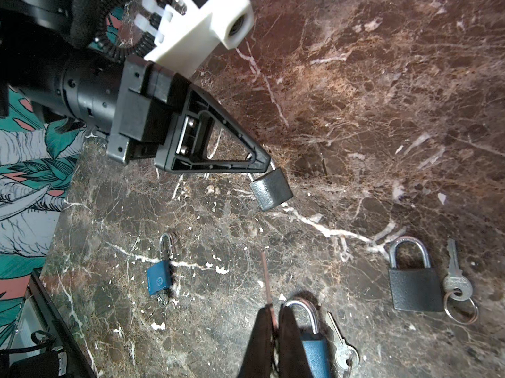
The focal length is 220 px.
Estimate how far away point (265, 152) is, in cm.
18.0
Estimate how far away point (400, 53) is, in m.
0.204
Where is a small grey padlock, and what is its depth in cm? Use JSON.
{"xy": [270, 190], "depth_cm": 18.7}
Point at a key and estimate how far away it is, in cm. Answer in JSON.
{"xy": [267, 278], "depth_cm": 22.9}
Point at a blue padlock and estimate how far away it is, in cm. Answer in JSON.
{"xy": [314, 349], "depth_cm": 18.2}
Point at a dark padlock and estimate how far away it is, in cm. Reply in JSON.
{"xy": [415, 289], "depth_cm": 15.8}
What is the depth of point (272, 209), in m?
0.244
